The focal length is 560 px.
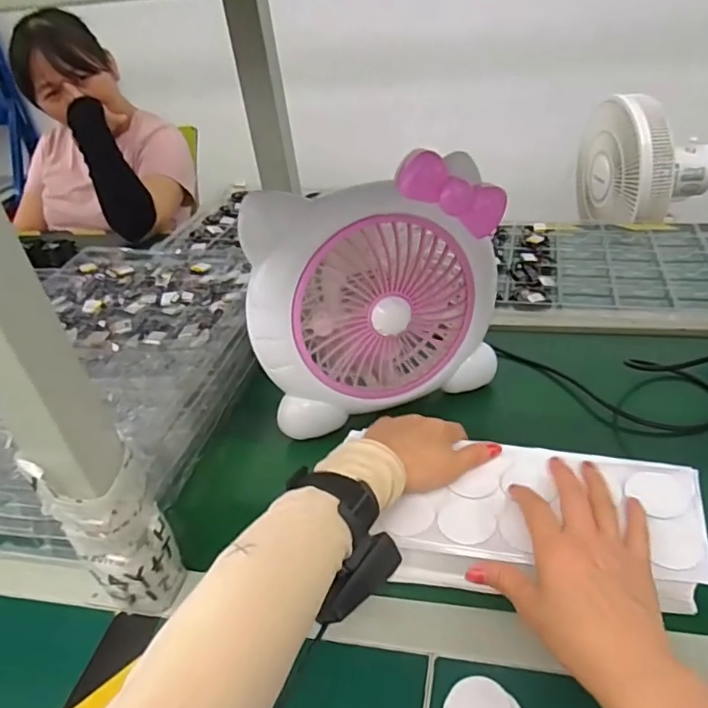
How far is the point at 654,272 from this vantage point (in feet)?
2.568

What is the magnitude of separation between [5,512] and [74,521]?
0.129 metres

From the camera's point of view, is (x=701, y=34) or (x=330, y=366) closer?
(x=330, y=366)

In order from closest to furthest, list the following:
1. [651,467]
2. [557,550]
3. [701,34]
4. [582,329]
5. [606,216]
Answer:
[557,550]
[651,467]
[582,329]
[606,216]
[701,34]

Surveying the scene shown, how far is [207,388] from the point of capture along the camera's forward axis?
0.590 meters

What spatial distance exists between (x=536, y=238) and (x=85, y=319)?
2.240 ft

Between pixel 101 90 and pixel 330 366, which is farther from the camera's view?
pixel 101 90

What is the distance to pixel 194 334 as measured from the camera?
2.093 feet

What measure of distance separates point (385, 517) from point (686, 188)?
103.6 centimetres

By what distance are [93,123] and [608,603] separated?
110.6 cm

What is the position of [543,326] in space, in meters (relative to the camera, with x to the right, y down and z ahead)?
(0.253, -0.036, 0.734)

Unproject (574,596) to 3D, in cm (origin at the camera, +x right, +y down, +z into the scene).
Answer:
(12.8, 14.0, 31.3)

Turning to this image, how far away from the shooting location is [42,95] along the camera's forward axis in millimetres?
1158

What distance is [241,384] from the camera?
0.646 meters

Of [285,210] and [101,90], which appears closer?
[285,210]

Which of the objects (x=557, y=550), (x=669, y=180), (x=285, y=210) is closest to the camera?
(x=557, y=550)

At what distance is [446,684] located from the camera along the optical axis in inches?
14.61

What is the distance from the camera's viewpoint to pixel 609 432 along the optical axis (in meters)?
0.623

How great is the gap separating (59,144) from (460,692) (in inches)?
54.18

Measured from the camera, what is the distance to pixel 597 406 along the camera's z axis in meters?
0.628

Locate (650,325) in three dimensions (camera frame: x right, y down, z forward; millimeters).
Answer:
(381, -36, 701)

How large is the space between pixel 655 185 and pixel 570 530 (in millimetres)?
857

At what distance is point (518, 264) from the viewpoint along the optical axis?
0.827 metres
